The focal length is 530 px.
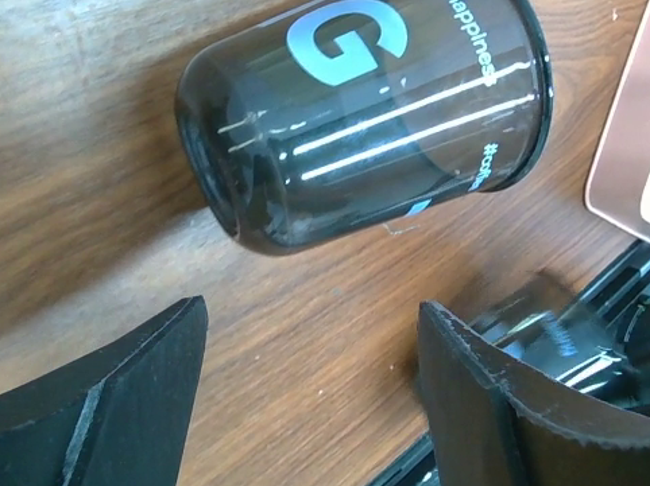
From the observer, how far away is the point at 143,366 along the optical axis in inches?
3.96

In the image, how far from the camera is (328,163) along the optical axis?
13.6 cm

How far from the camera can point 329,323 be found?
9.91 inches

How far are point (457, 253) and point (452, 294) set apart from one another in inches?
1.01

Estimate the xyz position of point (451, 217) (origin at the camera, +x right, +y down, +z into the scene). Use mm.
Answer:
(68, -14, 283)

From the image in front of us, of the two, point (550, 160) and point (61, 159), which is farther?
point (550, 160)

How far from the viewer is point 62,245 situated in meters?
0.167

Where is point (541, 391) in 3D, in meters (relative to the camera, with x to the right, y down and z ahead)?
(0.035, 0.024, 0.085)

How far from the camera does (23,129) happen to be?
0.494 feet

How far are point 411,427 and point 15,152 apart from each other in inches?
10.36

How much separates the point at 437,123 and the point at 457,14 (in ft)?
0.102

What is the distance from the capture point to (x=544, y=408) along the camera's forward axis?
2.99 inches

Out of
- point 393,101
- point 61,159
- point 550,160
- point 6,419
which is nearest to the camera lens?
point 6,419

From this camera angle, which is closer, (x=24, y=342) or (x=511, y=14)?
(x=511, y=14)

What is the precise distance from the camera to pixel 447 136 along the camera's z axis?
0.480 ft

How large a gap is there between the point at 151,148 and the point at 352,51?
7.8cm

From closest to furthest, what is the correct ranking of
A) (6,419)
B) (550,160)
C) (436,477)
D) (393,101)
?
(6,419), (393,101), (550,160), (436,477)

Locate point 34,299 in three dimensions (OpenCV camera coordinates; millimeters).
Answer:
(-91, 18, 167)

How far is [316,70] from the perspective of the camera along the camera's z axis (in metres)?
0.133

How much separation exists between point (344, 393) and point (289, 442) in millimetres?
37

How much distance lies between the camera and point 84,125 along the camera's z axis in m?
0.160

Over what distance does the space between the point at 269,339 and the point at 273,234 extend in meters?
0.097

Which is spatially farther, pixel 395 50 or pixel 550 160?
pixel 550 160
